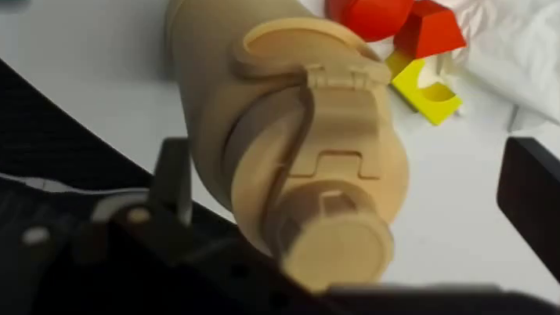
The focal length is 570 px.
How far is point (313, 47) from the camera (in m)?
0.222
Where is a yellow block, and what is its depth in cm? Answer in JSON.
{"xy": [435, 100], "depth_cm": 45.2}
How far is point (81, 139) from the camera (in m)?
1.337
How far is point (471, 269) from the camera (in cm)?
56.8
